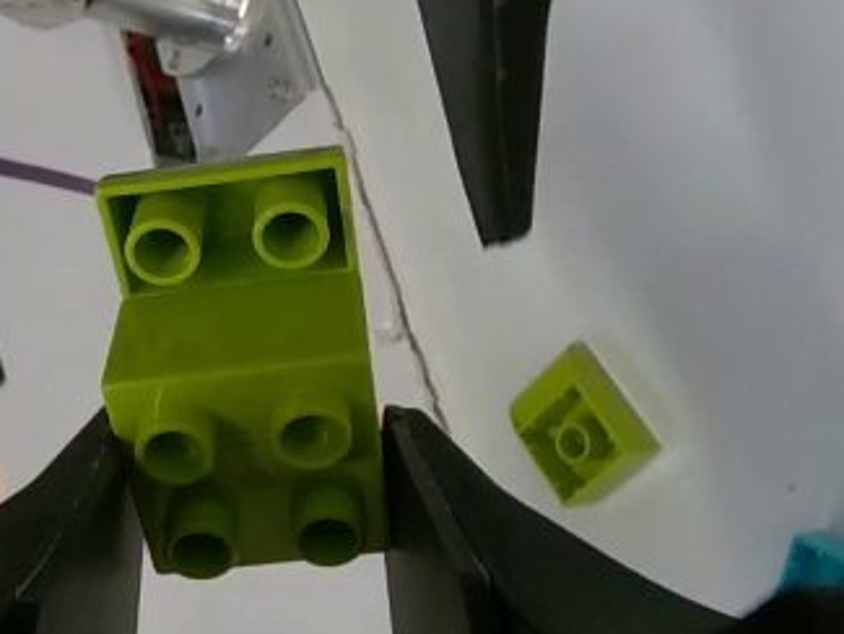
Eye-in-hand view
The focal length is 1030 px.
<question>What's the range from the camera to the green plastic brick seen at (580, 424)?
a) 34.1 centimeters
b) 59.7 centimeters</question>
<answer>a)</answer>
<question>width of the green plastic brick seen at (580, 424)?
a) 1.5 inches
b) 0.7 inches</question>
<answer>a)</answer>
